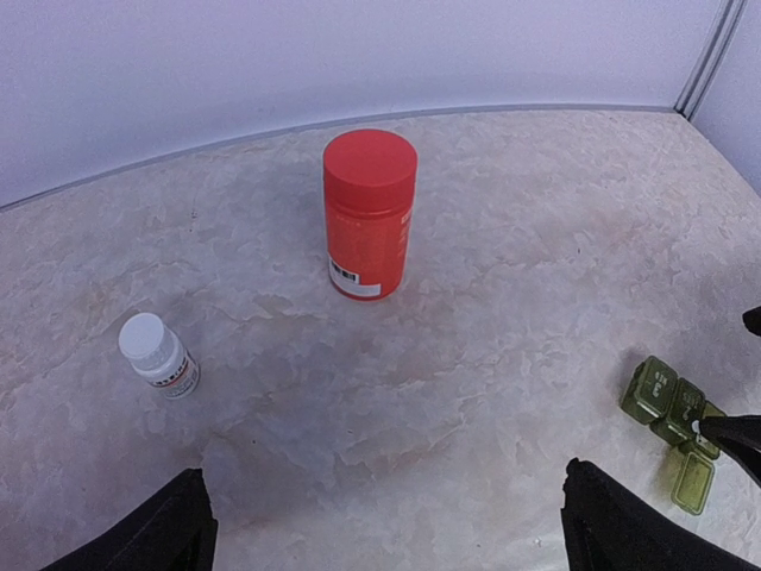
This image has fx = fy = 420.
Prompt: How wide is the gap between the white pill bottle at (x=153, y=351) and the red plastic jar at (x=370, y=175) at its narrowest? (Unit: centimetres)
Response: approx. 10.3 centimetres

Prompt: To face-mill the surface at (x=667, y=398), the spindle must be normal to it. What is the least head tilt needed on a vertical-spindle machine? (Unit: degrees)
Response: approx. 4°

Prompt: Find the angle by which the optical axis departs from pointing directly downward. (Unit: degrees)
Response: approx. 35°

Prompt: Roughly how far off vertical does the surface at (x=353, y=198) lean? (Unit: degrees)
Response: approx. 0°

